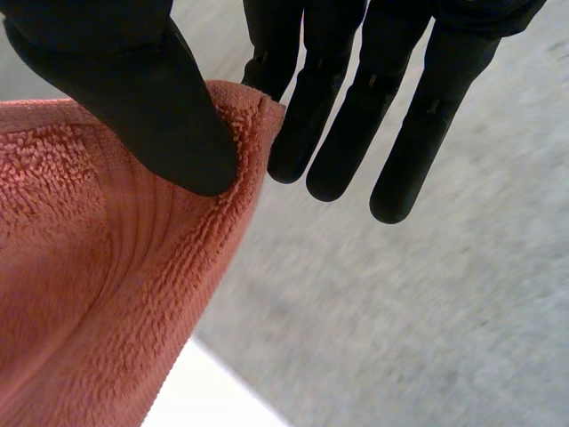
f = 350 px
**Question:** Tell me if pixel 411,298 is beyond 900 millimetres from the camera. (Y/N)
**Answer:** N.

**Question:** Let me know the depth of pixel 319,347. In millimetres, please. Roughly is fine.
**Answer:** ~663 millimetres.

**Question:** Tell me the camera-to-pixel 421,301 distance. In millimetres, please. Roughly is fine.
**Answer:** ~637 millimetres.

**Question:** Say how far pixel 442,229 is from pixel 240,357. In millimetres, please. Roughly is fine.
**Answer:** ~454 millimetres.

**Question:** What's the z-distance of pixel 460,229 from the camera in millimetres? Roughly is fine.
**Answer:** ~631 millimetres.

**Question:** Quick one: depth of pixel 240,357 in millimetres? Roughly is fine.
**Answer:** ~686 millimetres.

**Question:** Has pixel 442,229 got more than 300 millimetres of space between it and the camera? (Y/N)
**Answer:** Y.

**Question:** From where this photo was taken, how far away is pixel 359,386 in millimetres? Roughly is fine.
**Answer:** ~648 millimetres.

